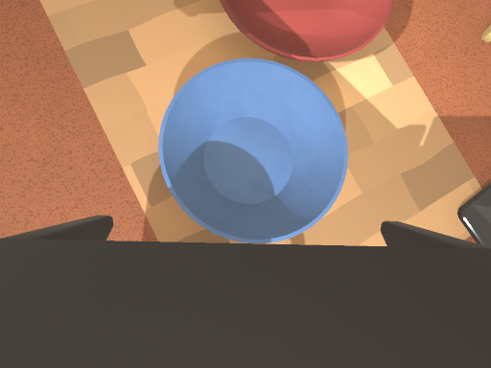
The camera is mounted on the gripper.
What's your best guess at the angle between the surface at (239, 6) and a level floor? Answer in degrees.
34 degrees
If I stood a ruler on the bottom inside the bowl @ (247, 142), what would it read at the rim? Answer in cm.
4.4cm
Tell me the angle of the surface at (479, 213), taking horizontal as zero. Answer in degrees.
0 degrees
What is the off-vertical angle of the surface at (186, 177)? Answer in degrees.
38 degrees
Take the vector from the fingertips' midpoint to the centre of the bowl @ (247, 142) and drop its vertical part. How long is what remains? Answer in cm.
7.7cm
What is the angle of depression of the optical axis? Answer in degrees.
77 degrees
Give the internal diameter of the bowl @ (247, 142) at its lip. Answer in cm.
15.4cm
